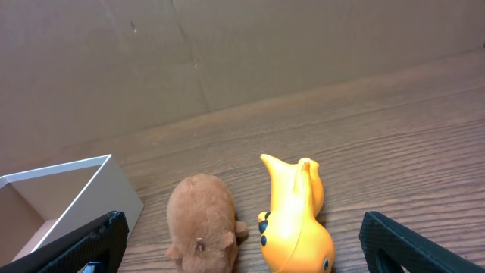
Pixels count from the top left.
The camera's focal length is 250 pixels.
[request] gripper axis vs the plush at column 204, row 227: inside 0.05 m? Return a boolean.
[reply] False
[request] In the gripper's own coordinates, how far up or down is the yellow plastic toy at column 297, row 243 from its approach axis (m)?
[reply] Down by 0.097 m.
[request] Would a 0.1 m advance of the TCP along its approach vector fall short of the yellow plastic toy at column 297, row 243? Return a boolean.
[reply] False
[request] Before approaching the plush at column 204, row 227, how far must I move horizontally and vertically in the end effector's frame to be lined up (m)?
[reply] Left by 0.034 m; down by 0.104 m.
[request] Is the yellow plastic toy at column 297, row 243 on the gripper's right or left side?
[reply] Right.
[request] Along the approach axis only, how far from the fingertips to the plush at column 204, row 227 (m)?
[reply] 0.103 m.
